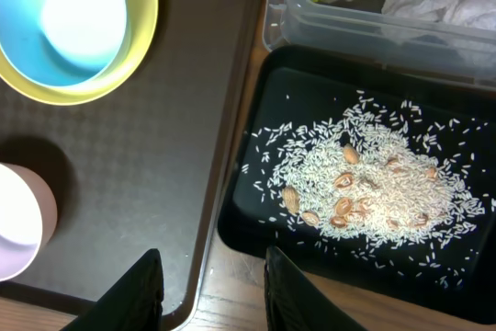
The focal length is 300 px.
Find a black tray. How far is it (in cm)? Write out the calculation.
Position in the image: (305, 74)
Endpoints: (357, 285), (408, 77)
Size in the image = sqrt((408 - 357)**2 + (285 - 77)**2) = 214 px
Actual size ~ 20.4 cm
Distance = focal length * actual size / size in the image = 300 * 20.4 / 214 = 28.6 cm
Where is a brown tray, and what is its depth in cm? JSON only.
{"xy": [125, 152], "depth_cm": 31.0}
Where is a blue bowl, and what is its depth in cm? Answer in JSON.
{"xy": [33, 56], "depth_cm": 28.3}
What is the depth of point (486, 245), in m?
0.29
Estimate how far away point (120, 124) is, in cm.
30.8
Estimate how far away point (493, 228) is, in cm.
28.6
